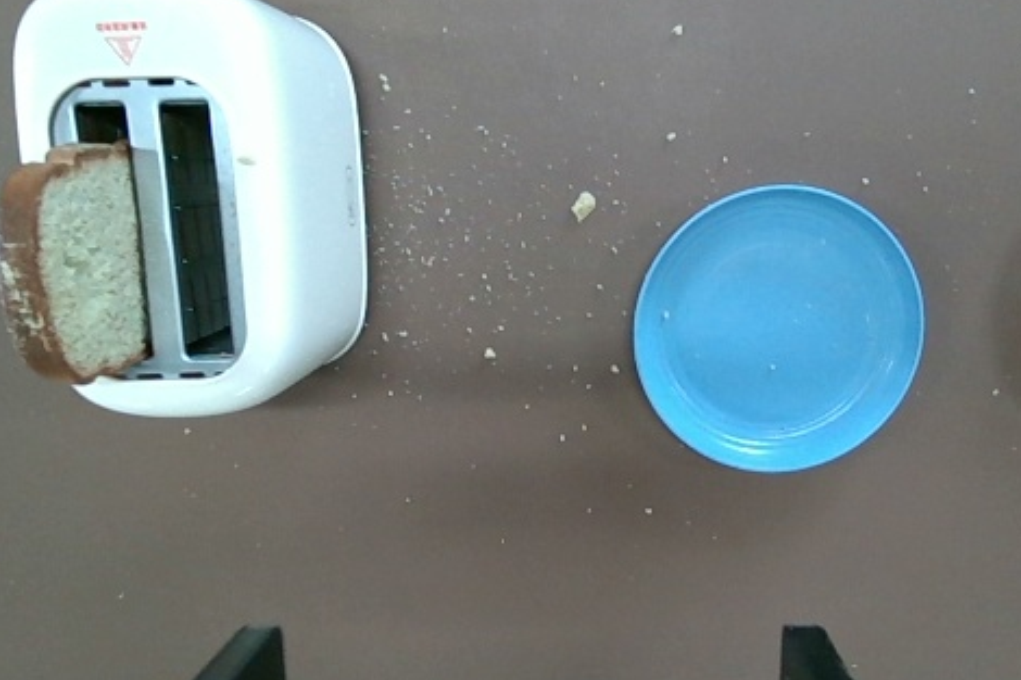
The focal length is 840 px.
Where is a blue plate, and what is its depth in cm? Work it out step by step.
Location: (783, 307)
Edges: (635, 328), (922, 328)
Span in pixels = 922 − 635 = 287 px
Real span ≈ 19.7 cm
Distance from the camera = focal length × real span ÷ span in pixels = 840 × 19.7 ÷ 287 = 57.7 cm
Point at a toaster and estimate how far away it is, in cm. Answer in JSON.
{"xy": [227, 94], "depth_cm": 40.6}
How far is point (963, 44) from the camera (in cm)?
56.1
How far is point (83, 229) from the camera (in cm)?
38.1
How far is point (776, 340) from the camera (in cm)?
59.0
